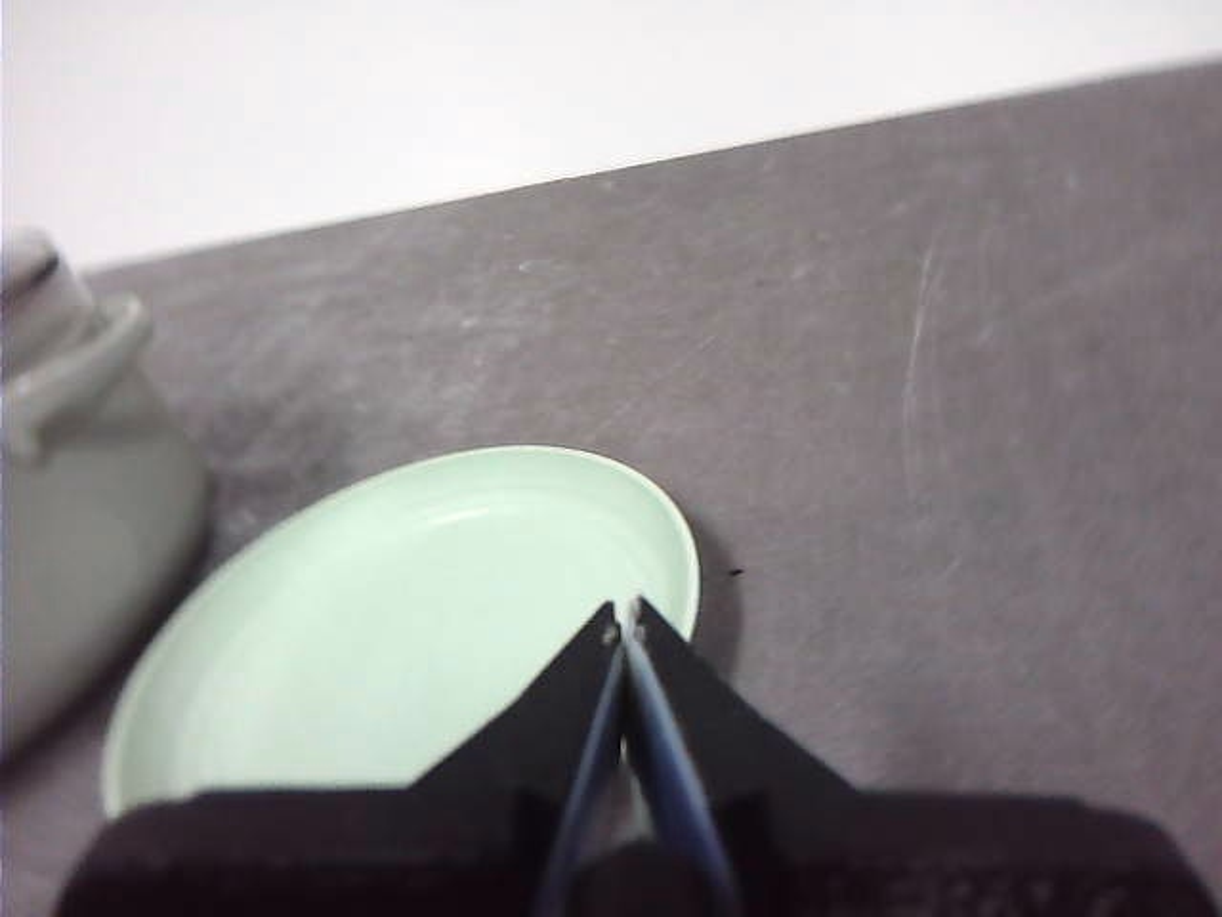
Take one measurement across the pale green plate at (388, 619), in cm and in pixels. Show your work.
Physical size ~ 20.1 cm
Edges: (103, 779), (657, 488)
Size in the image = sqrt((657 - 103)**2 + (779 - 488)**2) = 626 px
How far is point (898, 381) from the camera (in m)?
0.388
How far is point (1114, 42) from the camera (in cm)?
66.4
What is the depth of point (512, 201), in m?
0.767
